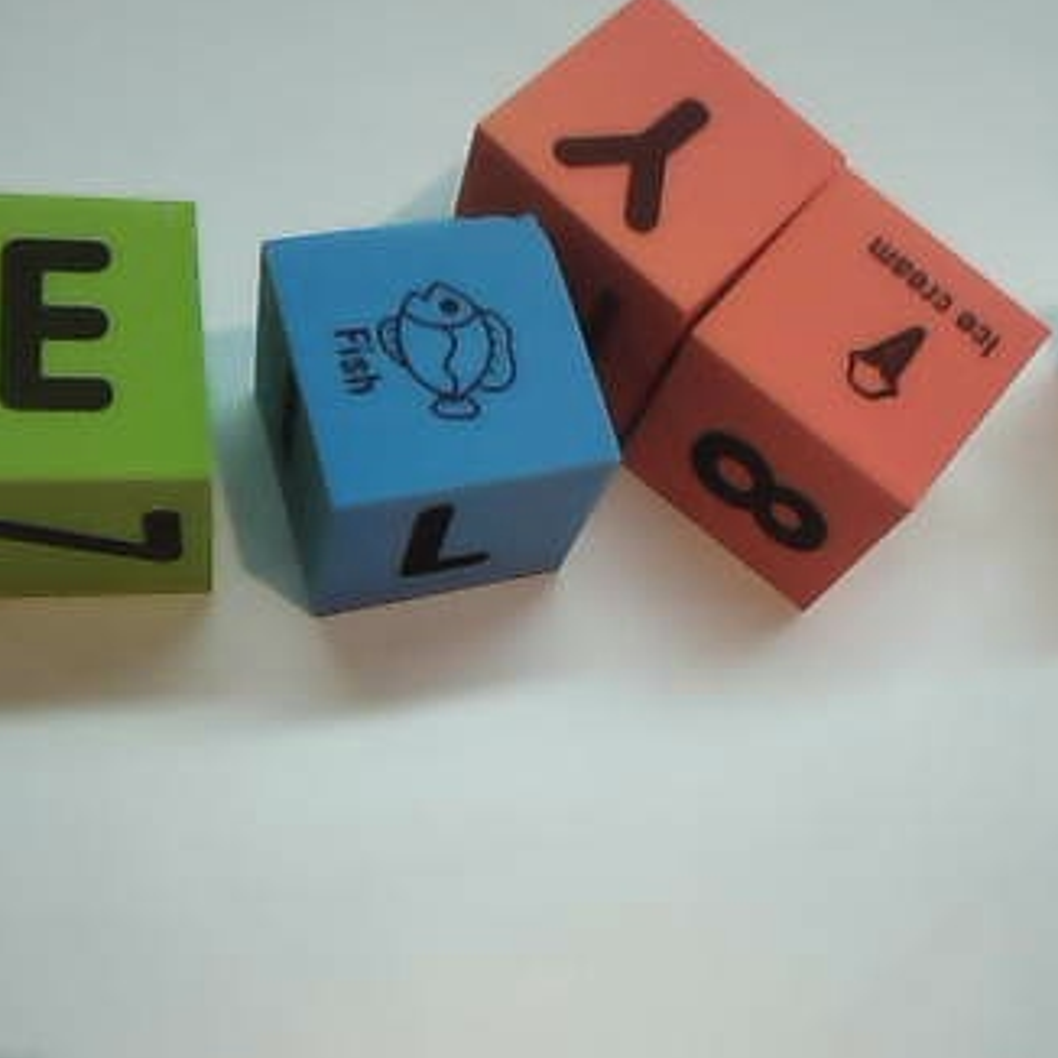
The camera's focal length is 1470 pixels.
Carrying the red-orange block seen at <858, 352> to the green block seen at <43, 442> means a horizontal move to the left in the frame.
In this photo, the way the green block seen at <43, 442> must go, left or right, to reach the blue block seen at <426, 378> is right.
